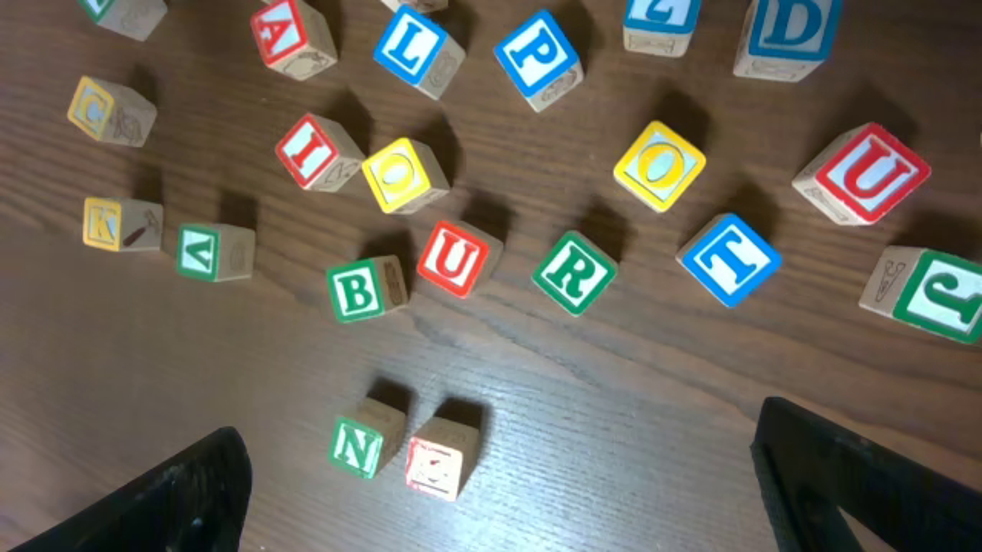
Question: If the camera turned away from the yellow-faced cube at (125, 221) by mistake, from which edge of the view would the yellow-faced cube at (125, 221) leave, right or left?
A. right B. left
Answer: B

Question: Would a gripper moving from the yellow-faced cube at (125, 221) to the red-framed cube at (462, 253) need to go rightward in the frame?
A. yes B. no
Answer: A

